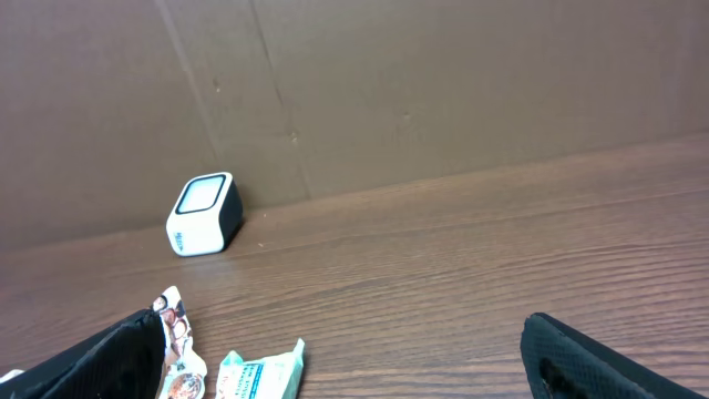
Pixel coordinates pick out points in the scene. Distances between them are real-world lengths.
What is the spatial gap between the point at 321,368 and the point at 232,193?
0.36 metres

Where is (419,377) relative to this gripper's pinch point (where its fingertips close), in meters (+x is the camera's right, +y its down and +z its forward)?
(0.054, 0.108, 0.191)

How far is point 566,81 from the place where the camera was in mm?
530

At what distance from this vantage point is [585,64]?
0.52 metres

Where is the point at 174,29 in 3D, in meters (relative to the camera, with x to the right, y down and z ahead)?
(-0.273, -0.260, 0.551)

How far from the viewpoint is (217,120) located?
0.61 metres

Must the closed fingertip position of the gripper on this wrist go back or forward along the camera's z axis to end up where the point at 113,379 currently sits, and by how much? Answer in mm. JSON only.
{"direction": "back", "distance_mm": 19}

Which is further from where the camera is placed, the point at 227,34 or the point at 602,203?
the point at 227,34

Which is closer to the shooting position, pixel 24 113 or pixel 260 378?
pixel 260 378

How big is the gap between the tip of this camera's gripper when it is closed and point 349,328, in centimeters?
27.2

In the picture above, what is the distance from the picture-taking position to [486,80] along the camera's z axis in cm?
54.2

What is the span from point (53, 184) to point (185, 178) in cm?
28.4

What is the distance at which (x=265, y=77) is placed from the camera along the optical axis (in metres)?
0.57

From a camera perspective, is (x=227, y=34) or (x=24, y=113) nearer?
(x=227, y=34)

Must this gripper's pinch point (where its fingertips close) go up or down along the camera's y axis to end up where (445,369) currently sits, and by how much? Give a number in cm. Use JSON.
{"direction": "down", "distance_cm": 10.3}

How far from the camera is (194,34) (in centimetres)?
55.2

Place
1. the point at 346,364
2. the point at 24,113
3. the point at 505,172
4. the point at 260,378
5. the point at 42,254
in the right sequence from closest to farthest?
the point at 260,378 → the point at 346,364 → the point at 505,172 → the point at 24,113 → the point at 42,254

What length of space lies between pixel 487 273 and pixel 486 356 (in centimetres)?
10.6

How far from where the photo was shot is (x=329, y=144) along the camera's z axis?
0.61 m

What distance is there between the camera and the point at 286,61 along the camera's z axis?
0.56 metres

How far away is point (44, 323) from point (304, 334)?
0.39m

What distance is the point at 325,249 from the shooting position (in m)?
0.49

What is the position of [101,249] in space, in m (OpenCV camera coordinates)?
(-0.468, 0.098, 0.668)

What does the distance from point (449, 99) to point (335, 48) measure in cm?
19.2

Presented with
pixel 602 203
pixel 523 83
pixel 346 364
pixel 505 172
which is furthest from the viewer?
pixel 505 172

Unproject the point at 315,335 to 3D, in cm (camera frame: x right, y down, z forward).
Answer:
(-3.5, 13.5, 35.2)

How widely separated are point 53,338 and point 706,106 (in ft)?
3.12
